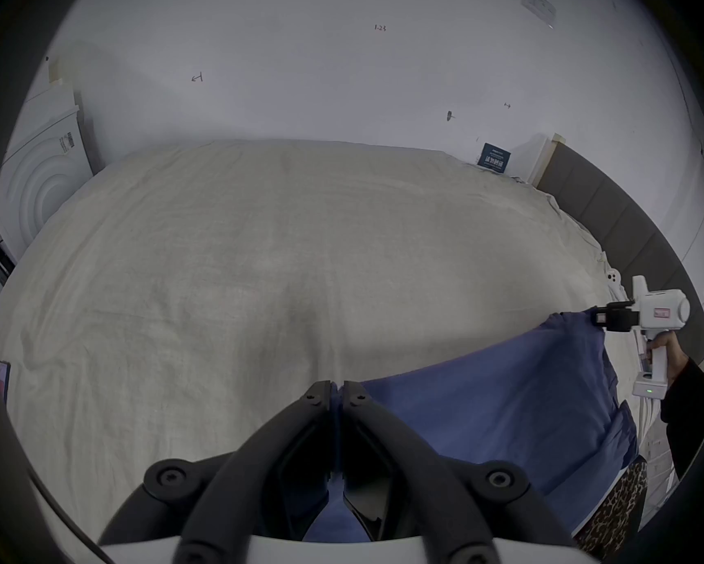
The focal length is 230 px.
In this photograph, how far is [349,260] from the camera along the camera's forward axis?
1.048 feet

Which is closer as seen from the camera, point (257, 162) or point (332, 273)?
point (332, 273)

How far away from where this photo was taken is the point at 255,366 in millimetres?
206

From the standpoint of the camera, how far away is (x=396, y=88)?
64.7 cm

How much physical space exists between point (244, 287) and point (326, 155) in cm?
49.9

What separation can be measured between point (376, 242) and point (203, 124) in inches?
33.85

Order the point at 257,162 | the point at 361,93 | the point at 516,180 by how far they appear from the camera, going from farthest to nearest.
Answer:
1. the point at 516,180
2. the point at 361,93
3. the point at 257,162

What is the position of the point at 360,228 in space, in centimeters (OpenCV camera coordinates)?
(1.4, -8.7, 37.1)

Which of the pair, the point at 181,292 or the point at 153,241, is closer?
the point at 181,292

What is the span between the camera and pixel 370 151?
0.684 m

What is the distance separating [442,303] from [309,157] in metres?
0.505

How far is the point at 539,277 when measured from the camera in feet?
1.271

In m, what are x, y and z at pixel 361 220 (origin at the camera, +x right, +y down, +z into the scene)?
(0.017, -0.106, 0.388)

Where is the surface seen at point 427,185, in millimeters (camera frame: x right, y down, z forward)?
(196, -246, 543)

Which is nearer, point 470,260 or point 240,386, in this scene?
point 240,386

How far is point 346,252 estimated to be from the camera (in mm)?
329

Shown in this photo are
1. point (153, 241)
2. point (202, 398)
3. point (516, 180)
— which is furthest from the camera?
point (516, 180)

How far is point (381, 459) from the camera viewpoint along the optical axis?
0.192 ft

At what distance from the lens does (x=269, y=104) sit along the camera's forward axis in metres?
0.640

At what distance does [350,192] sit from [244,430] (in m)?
0.433

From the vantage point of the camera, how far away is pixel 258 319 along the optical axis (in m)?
0.239

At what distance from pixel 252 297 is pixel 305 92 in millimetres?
786

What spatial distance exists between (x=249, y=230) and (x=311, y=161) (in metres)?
0.321
